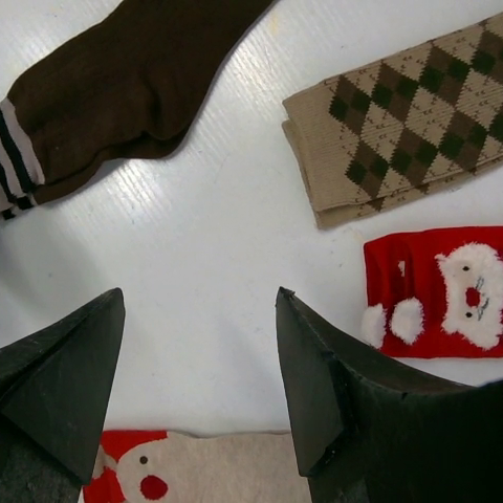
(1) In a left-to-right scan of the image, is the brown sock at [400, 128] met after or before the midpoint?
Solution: After.
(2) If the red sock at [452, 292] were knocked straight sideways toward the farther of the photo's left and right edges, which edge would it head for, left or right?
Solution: Left.
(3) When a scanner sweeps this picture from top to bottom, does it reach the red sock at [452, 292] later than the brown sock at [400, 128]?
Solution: Yes.
